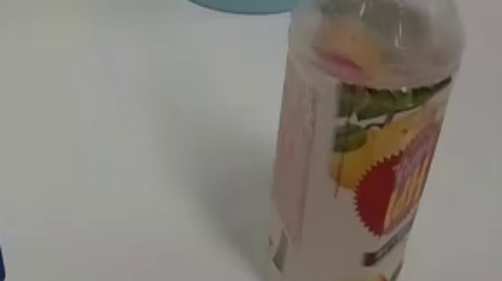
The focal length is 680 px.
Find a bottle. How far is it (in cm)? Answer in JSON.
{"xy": [370, 71], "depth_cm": 24.3}
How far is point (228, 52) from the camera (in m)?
0.505
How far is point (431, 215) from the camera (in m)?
0.381
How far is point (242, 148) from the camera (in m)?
0.421
